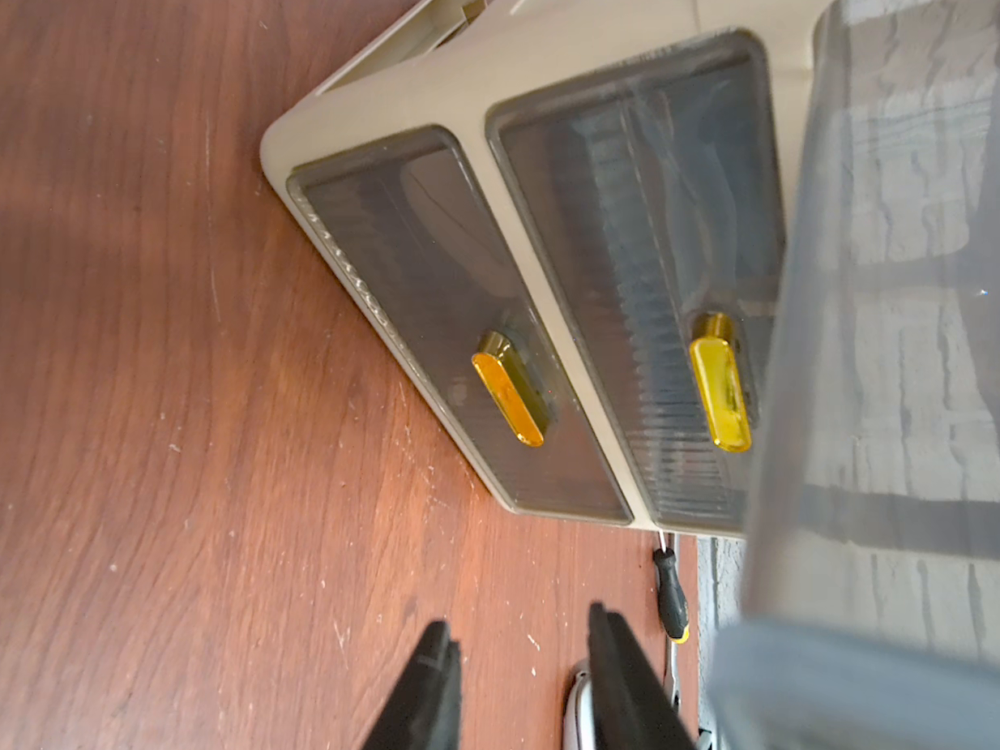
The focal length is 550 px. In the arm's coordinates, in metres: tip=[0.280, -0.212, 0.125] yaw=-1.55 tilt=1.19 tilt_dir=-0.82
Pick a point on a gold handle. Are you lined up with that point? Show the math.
Gold handle: at (509, 398)
Going straight down, the gripper lands at: (168, 563)
Offset right in the picture ≈ 0.079 m
Offset up in the picture ≈ 0.043 m
Picture right, in the arm's axes = (cos(yaw), sin(yaw)) = (cos(-1.55), sin(-1.55)) = (0.021, -1.000)
Picture up, in the arm's axes = (-sin(yaw), cos(yaw)) = (1.000, 0.021)
Move = offset right · picture right + offset up · picture up = 0.079 · (0.021, -1.000) + 0.043 · (1.000, 0.021) = (0.045, -0.078) m
Goal = tip + move = (0.280, -0.212) + (0.045, -0.078) = (0.325, -0.290) m
Length of the move = √(0.045² + (-0.078)²) = 0.090 m
Lined up (within 0.02 m)? 0.090 ≥ 0.02, so no
